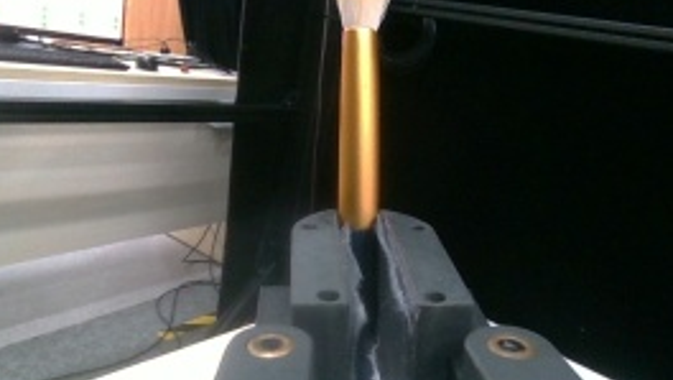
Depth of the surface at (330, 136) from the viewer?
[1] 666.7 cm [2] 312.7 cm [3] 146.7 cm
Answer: 3
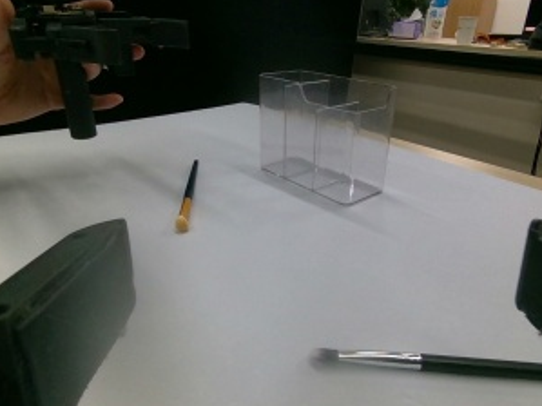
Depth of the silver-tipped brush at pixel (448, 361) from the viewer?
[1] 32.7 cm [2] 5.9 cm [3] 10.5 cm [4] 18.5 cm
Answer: 4
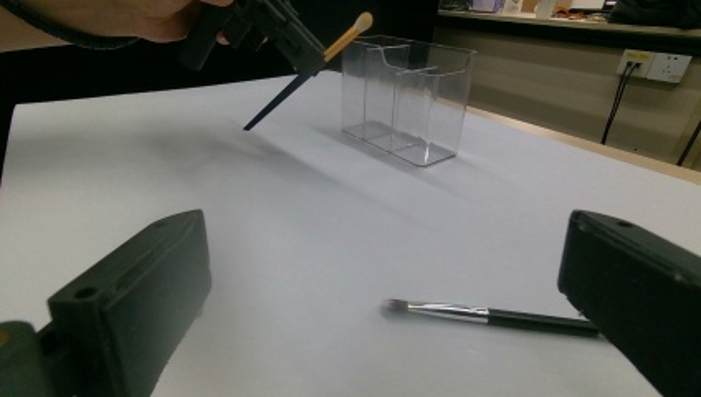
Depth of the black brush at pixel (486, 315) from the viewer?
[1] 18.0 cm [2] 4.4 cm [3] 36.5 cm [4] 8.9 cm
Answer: 1
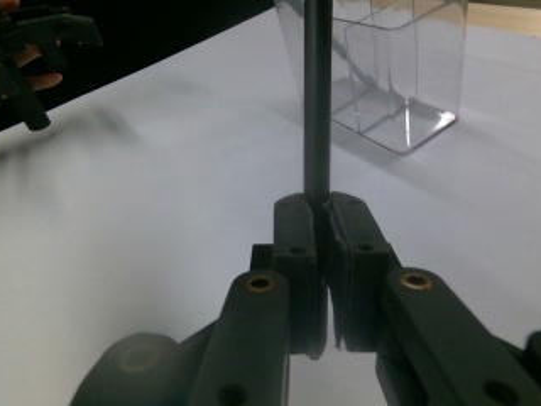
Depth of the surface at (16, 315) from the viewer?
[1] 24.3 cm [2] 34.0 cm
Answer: 1
